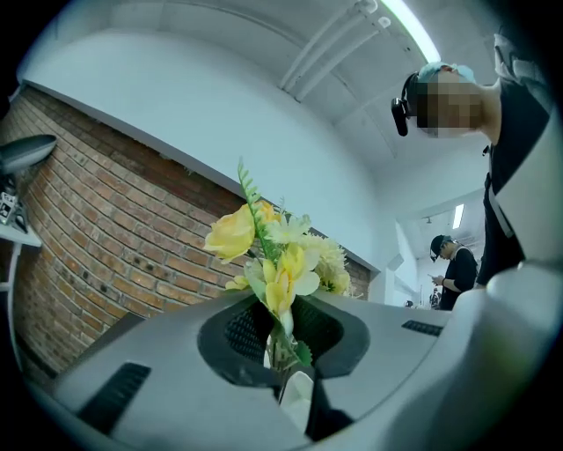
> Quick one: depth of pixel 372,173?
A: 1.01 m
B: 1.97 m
B: 1.97 m
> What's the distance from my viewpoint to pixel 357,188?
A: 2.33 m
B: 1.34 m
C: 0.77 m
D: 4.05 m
B: 1.34 m
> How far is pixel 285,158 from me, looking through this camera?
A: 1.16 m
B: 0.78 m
B: 0.78 m
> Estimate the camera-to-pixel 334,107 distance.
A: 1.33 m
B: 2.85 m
A: 1.33 m
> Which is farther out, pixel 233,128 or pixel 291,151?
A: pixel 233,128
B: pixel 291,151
B: pixel 291,151
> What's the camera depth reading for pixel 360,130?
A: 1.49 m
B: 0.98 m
A: 1.49 m
